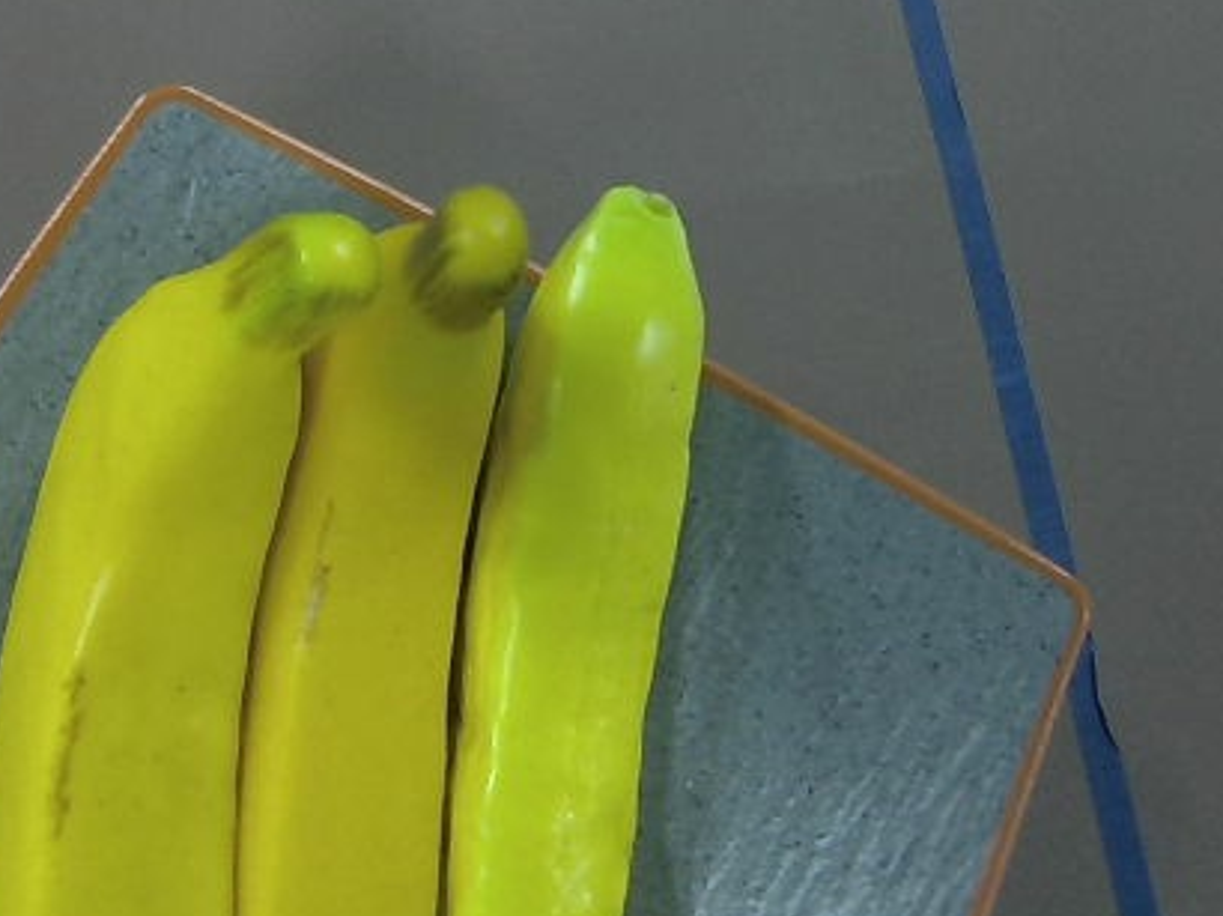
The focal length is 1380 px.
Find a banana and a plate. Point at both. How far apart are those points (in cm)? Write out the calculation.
Banana: at (105, 807), depth ≈ 21.5 cm
Plate: at (869, 654), depth ≈ 27.0 cm
Difference in the image plane ≈ 13.2 cm
Depth difference = 27.0 - 21.5 = 5.5 cm
Total distance = √(difference in the image plane² + depth difference²) = √(13.2² + 5.5²) = 14.3 cm
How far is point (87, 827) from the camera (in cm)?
21.4
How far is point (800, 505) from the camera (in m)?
0.272
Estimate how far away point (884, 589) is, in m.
0.272
